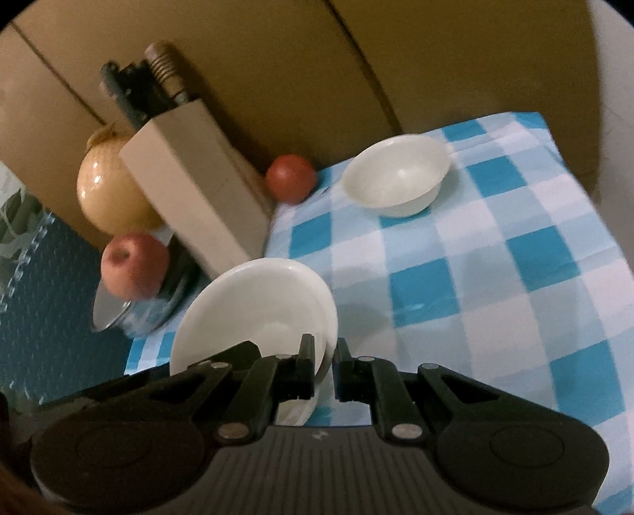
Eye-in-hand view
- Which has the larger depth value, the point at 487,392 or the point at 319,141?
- the point at 319,141
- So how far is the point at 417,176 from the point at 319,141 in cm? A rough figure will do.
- 16cm
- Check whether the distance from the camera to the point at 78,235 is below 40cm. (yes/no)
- no
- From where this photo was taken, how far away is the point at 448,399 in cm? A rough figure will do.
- 7cm
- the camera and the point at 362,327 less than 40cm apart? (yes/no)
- yes
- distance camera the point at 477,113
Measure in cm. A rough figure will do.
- 32cm
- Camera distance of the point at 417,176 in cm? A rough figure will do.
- 30cm
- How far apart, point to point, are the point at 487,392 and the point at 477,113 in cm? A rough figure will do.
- 40cm
